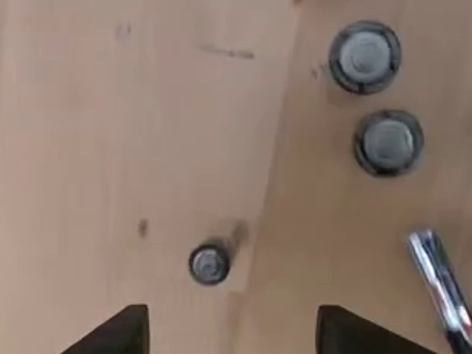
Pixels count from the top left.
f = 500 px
Query: How far is the small battery at (365, 51) from me, looking through this camera?
Result: 9.8 centimetres.
Query: To grasp the small battery at (365, 51), what opening width is needed?
Result: 1.4 centimetres.
